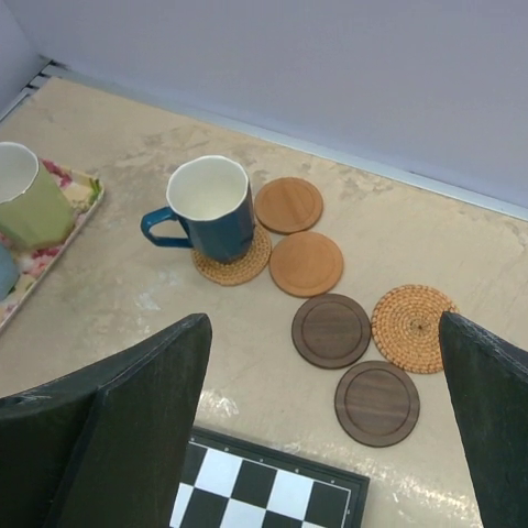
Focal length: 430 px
TCP advance needed to reach the dark brown coaster at <376, 404>	10.3cm
the tan coaster at <288, 202> fingertip range	44.0cm
side offset from the fingertips to the pale green cup	Left by 31.9cm
depth at the woven coaster at <408, 312>	50.8cm
required lateral move for the dark brown coaster at <376, 404>	Right
fingertip-to-woven coaster at <408, 312> lateral offset	Right by 9.6cm
gripper approach offset of the pale green cup	25.4cm
